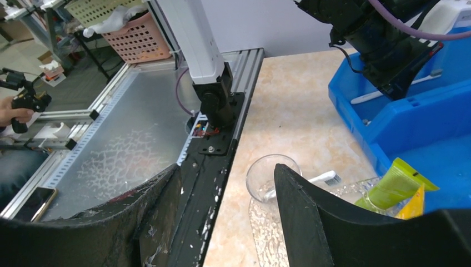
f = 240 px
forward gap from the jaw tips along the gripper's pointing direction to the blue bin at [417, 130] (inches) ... 6.5
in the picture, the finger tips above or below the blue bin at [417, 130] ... below
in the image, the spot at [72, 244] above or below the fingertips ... below
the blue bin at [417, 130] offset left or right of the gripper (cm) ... right by 29.2
